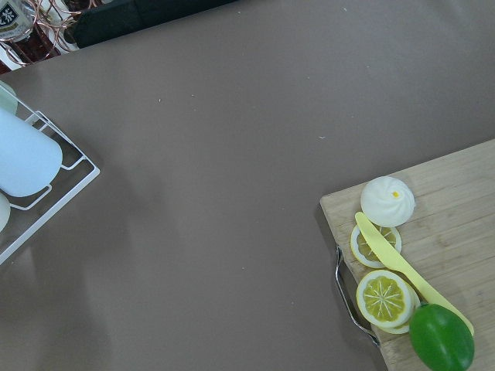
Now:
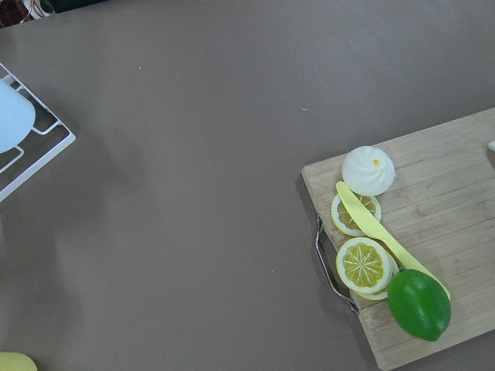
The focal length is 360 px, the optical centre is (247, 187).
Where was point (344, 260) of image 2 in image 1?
[364, 294]
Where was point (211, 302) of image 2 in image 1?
[233, 334]
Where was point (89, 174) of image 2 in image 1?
[113, 207]
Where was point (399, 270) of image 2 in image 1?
[421, 304]
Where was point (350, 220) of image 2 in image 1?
[370, 252]
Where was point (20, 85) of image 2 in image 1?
[44, 123]
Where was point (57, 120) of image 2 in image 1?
[82, 155]
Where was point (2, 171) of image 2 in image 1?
[33, 205]
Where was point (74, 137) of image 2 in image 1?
[99, 171]
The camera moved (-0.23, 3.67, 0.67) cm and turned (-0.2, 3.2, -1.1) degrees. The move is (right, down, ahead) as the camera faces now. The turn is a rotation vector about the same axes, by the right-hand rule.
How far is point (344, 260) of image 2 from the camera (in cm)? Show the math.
Match in image 1: (364, 294)
Lens distortion: small
With the camera's turn undone = (364, 294) rotated by (0.2, -3.2, 1.1) degrees = (340, 293)
Shift in y = 293 - 260 = 33 px
Pixels from centre = 293 - 187 = 106 px
Depth = (focal length * move down - pixels from centre * move ahead) / shift = (360 * 3.67 - 106 * 0.67) / 33 = (1321.2 - 71.02) / 33 = 1250.18 / 33 = 37.9 cm
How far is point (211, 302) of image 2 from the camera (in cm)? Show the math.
Match in image 1: (233, 334)
Lens distortion: small
With the camera's turn undone = (233, 334) rotated by (0.2, -3.2, 1.1) degrees = (210, 333)
Shift in y = 333 - 302 = 31 px
Pixels from centre = 333 - 187 = 146 px
Depth = (focal length * move down - pixels from centre * move ahead) / shift = (360 * 3.67 - 146 * 0.67) / 31 = (1321.2 - 97.82) / 31 = 1223.38 / 31 = 39.5 cm
